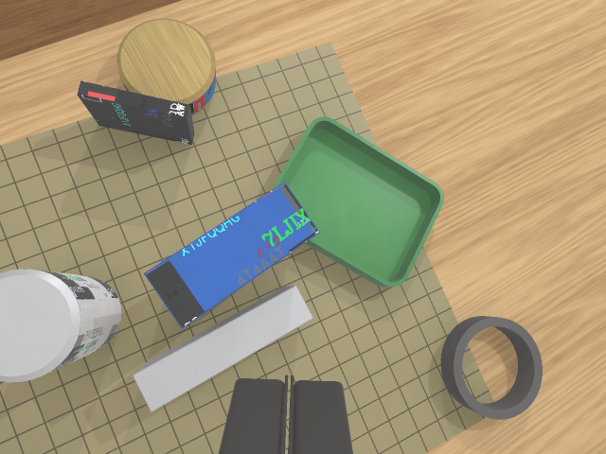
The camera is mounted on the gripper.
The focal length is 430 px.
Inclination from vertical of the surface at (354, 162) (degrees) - 90 degrees
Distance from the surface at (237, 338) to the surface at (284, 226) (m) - 0.11 m
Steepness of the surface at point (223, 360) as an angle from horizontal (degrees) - 0 degrees
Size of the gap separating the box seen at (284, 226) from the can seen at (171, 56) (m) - 0.12 m
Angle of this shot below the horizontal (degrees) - 76 degrees
